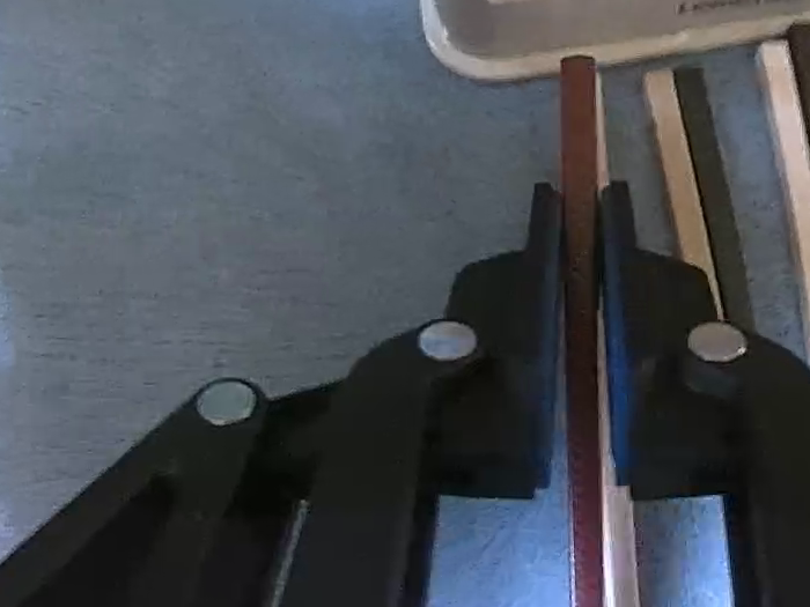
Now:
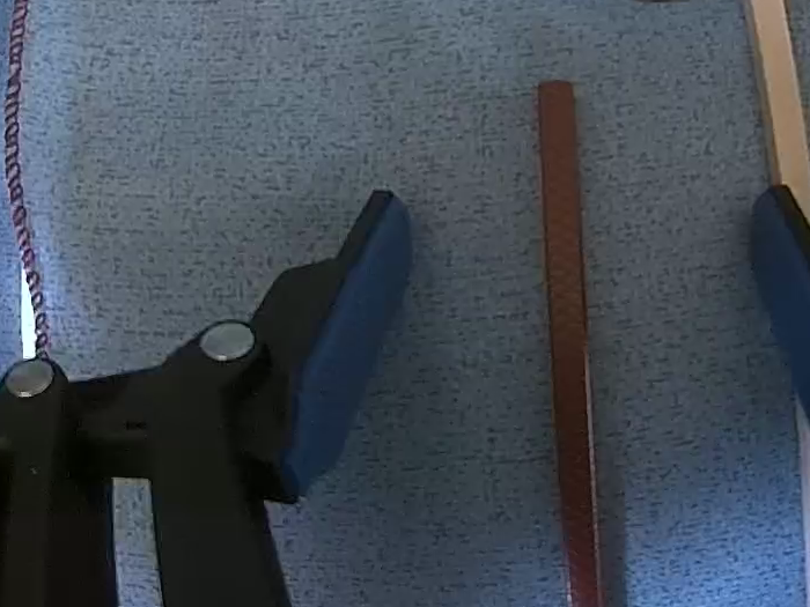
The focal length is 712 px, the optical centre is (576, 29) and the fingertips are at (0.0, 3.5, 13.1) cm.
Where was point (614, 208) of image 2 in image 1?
[434, 265]
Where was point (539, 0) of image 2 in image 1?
[386, 79]
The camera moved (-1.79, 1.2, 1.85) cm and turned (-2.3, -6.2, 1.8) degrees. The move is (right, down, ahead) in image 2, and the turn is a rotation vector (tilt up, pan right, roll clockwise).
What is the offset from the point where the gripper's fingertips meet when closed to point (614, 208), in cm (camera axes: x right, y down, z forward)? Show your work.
Match in image 1: (434, 265)
Lens distortion: too large to triangulate
Depth by eye ≈ 11.9 cm
Right of the camera = (x - centre x) · depth / focal length = (614 - 576) · 11.9 / 712 = 0.6 cm
Down from the camera = (y - centre y) · depth / focal length = (208 - 29) · 11.9 / 712 = 3.0 cm
Offset = (right, down, depth) - fingertips = (0.6, 3.0, 11.9) - (0.0, 3.5, 13.1) = (0.6, -0.5, -1.2) cm
If I closed now, would that point be between the fingertips? yes
